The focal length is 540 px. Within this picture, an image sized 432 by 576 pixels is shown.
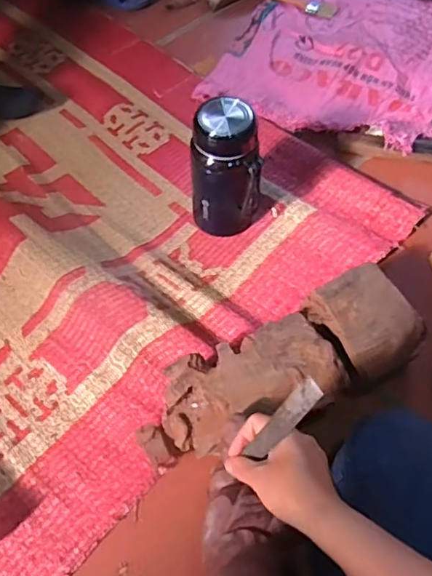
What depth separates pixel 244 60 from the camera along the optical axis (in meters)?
1.07

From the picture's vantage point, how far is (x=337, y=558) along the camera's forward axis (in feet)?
1.41

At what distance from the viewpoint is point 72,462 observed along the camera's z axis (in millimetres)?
685

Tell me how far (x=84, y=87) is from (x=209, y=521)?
33.29 inches

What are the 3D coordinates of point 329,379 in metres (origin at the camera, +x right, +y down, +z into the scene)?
(0.138, 0.111, 0.665)

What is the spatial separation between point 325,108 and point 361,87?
88 millimetres

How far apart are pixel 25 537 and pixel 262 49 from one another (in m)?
0.96

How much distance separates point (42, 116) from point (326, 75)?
1.809 feet

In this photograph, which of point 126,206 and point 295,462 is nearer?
point 295,462

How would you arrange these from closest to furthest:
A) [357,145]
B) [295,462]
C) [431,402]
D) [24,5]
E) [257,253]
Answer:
1. [295,462]
2. [431,402]
3. [257,253]
4. [357,145]
5. [24,5]

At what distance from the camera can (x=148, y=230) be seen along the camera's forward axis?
869 millimetres

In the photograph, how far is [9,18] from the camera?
1152mm

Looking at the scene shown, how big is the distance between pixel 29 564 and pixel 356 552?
40.1cm

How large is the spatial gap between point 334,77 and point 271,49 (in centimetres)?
15.0

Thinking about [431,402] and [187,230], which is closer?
[431,402]

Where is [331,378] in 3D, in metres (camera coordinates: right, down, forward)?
(0.140, 0.110, 0.666)

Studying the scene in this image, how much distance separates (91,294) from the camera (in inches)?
30.18

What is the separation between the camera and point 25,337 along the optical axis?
765 mm

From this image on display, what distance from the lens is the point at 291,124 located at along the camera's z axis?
3.188ft

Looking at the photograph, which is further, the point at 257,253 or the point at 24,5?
the point at 24,5

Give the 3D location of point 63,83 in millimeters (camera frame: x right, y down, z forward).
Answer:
(-304, -408, 1052)

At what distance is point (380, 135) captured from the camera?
935mm

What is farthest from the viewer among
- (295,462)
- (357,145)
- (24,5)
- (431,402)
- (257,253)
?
(24,5)
